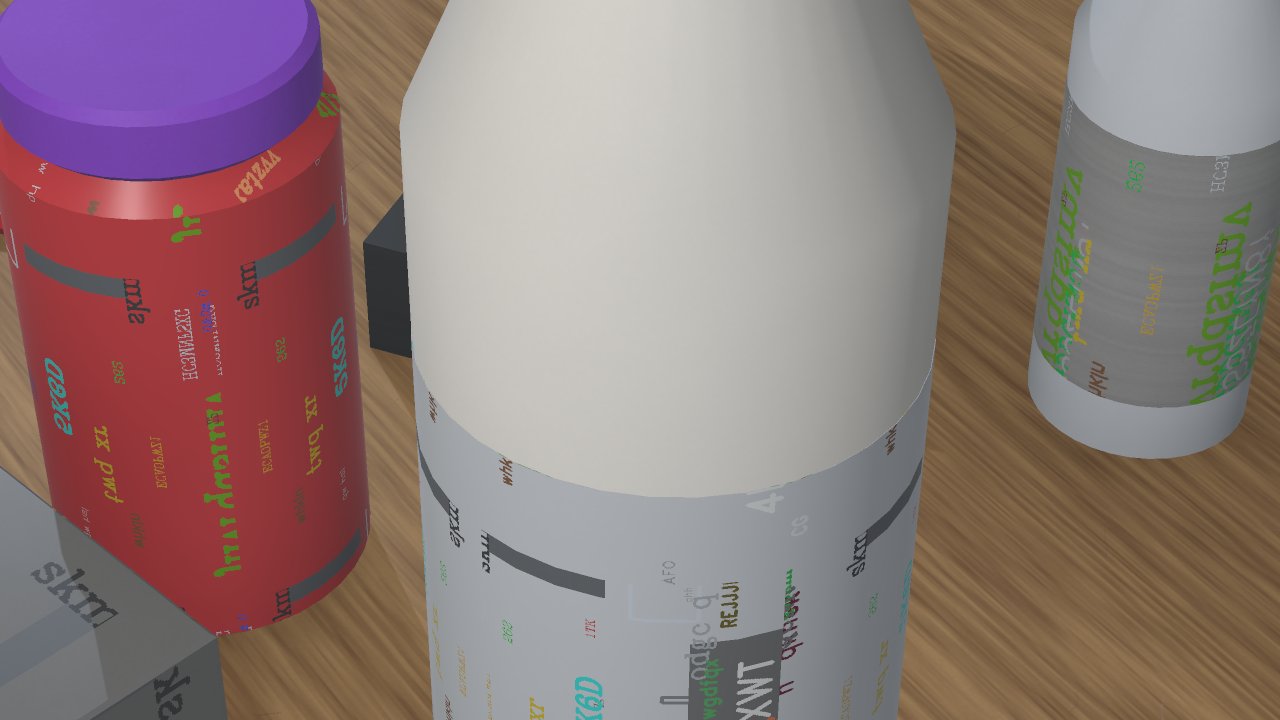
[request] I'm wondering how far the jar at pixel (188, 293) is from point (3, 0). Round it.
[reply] 0.28 m
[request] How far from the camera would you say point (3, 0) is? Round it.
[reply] 0.74 m
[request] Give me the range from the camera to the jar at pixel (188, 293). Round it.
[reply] 0.48 m
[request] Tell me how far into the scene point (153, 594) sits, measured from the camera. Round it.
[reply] 0.45 m
